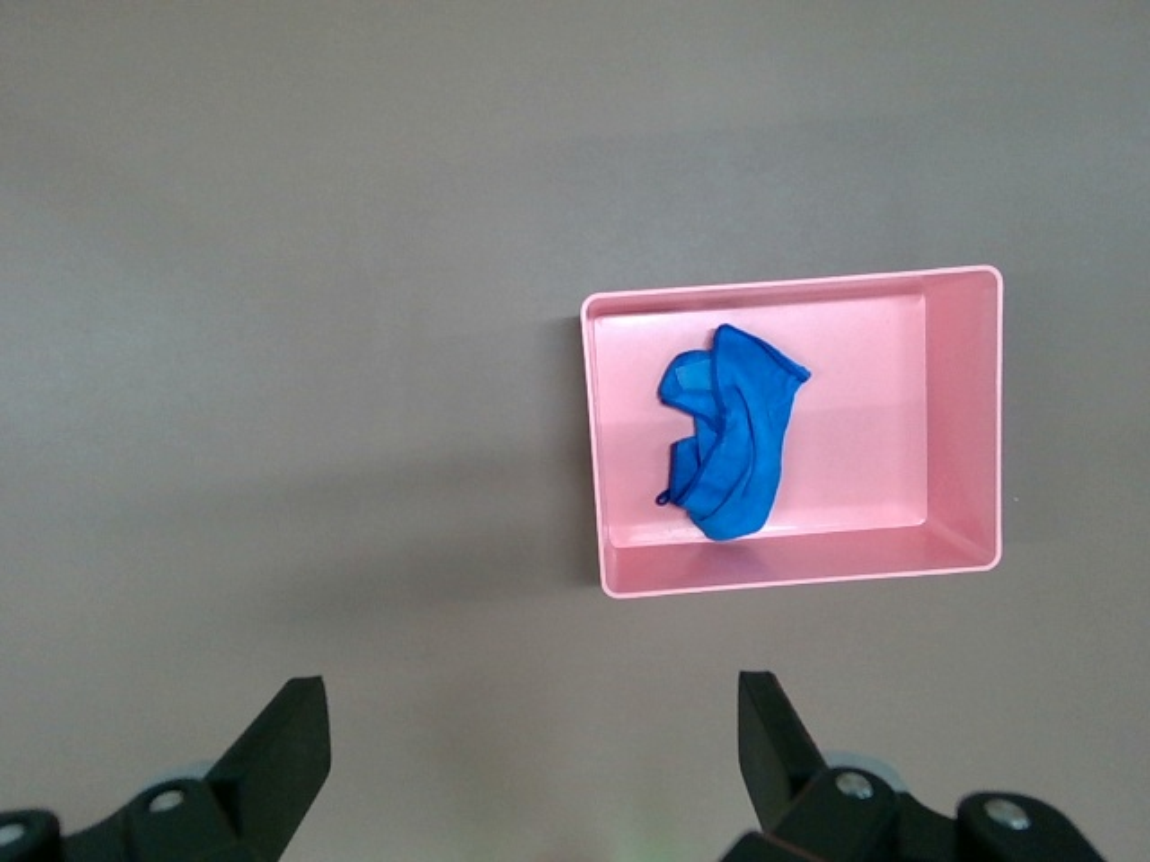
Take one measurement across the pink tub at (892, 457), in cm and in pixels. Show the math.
Actual size: about 33.4 cm
Edge pixels: (593, 447), (999, 417)
Size in pixels = sqrt((999 - 593)^2 + (447 - 417)^2) = 407 px
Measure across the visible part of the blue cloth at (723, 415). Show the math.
Actual size: about 17.3 cm
Edge pixels: (694, 521), (747, 334)
Size in pixels = sqrt((747 - 694)^2 + (521 - 334)^2) = 194 px
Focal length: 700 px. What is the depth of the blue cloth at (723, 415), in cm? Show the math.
Distance = focal length * actual size / size in pixels = 700 * 17.3 / 194 = 62.4 cm
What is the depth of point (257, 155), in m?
0.607
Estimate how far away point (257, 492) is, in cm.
65.0
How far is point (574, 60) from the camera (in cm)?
59.4
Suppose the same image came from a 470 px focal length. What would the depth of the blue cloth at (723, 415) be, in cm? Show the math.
Distance = focal length * actual size / size in pixels = 470 * 17.3 / 194 = 41.9 cm
